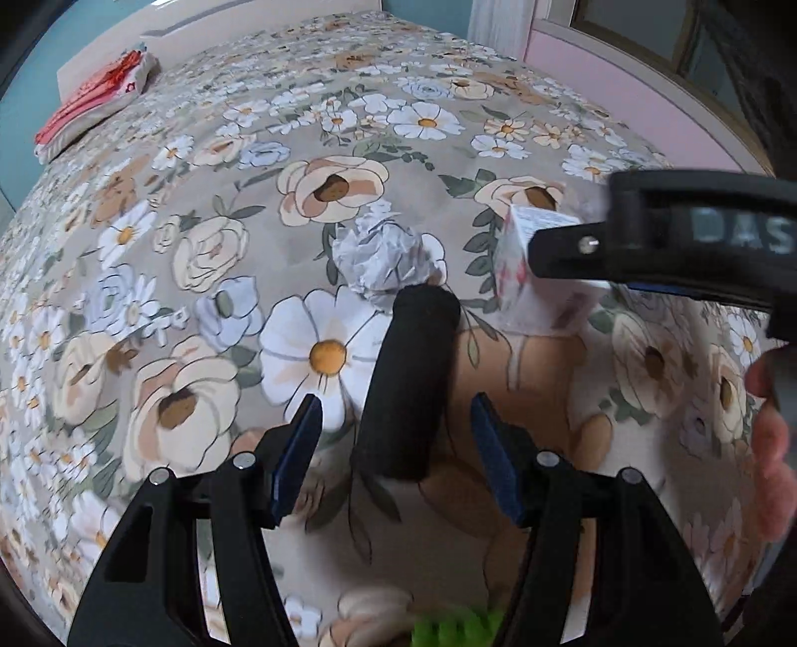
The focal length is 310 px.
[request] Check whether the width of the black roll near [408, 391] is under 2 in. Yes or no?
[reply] Yes.
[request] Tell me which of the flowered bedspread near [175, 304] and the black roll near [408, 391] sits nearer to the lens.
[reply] black roll
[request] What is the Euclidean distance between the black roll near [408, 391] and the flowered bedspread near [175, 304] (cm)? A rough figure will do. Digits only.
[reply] 16
